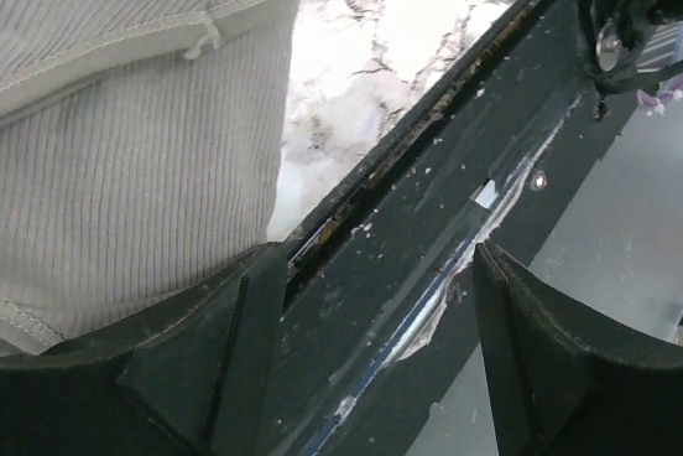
Question: Which way is the grey ribbed cloth at (150,1) from the gripper, left or right?
Answer: Left

Question: After a 6.5 cm push forward along its pointing axis, is the end effector still shy of the grey ribbed cloth at (150,1)?
Answer: No

